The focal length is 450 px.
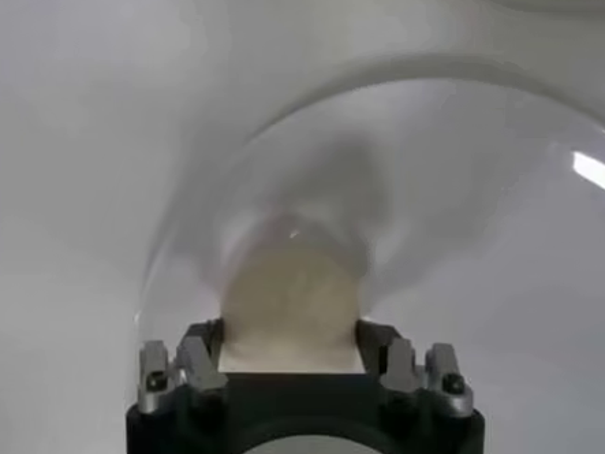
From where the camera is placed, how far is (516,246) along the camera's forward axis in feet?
0.822

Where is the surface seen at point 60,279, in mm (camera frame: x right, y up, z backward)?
(-143, -31, -253)

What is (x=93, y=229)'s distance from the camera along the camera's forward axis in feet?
0.832

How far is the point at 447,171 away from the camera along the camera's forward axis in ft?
0.802

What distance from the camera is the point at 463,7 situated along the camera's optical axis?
0.257 metres

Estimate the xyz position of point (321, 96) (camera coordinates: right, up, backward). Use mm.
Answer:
(10, 74, -256)

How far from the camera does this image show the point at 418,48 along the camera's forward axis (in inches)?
10.10

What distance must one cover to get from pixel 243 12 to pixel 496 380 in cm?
25.1

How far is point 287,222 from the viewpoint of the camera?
0.243 metres

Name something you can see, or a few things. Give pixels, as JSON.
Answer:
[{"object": "baozi", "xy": [290, 291]}]

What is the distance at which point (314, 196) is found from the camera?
24.2cm

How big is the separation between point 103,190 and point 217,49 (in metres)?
0.106

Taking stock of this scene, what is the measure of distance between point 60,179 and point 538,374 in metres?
0.293

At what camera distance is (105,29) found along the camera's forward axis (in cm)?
25.4

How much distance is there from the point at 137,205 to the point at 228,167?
66 mm
